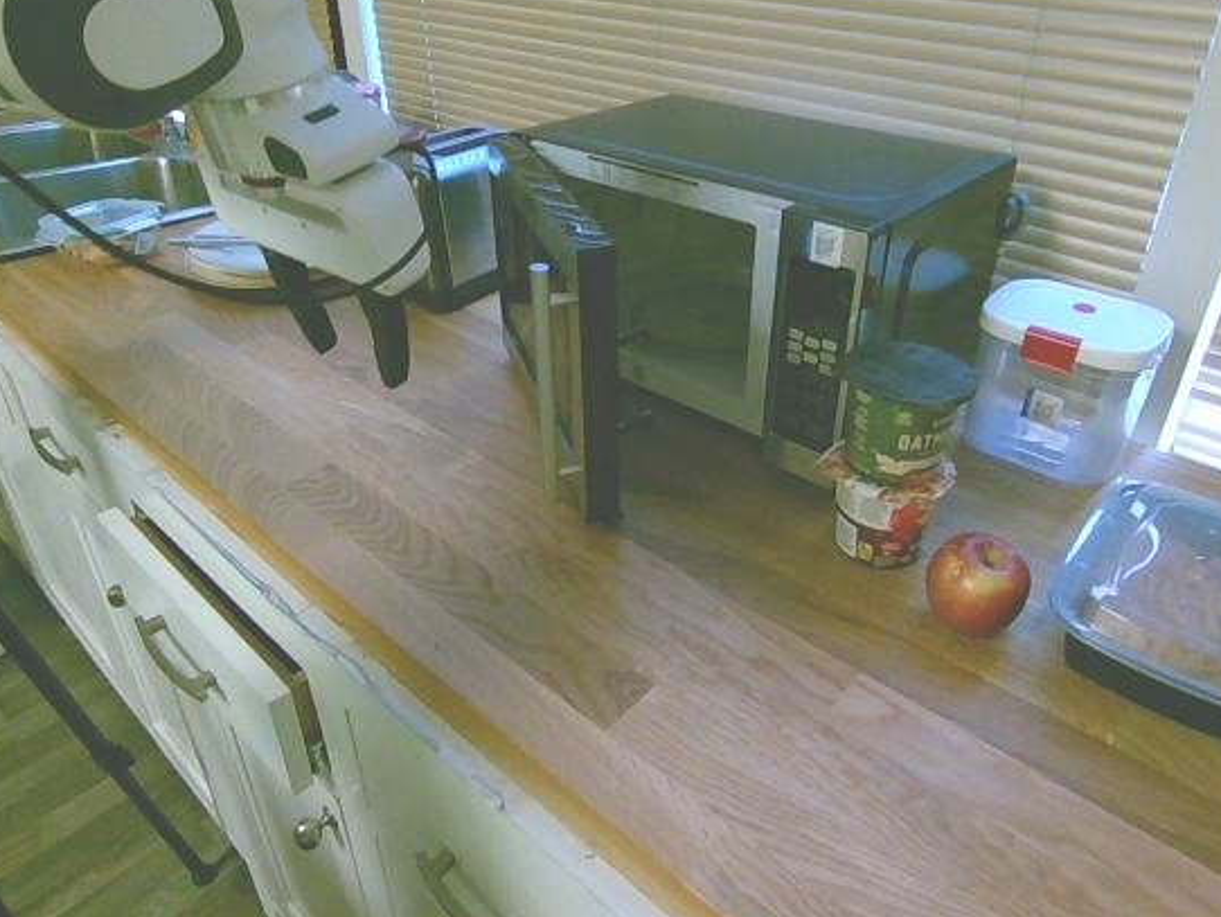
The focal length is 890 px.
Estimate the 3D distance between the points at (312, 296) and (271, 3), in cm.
23.1
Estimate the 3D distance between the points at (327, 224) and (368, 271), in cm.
3.9
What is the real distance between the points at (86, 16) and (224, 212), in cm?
23.9
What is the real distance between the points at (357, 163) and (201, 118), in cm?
9.8
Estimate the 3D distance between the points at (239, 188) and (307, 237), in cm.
7.3
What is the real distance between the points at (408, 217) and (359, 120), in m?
0.061
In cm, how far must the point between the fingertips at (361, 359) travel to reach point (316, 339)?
4.2
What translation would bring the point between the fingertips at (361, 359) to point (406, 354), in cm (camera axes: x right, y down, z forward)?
4.2, -0.2, -3.2
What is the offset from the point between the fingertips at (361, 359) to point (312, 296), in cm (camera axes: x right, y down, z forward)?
-3.6, -4.7, -0.5
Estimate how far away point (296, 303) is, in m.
0.662
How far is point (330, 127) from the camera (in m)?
0.512
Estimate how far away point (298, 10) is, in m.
0.509
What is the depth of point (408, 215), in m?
0.542
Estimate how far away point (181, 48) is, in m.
0.442
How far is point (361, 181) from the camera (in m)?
0.521
